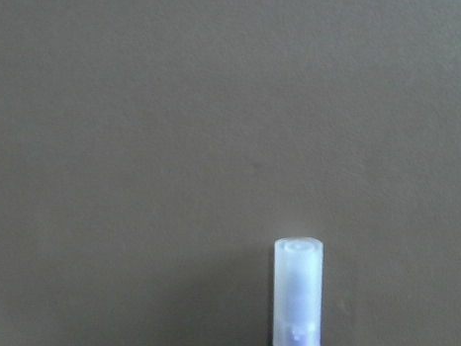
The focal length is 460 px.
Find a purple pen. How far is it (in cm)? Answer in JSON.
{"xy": [298, 254], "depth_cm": 14.3}
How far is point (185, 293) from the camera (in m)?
0.155
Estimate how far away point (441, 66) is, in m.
0.149
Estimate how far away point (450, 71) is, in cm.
14.9
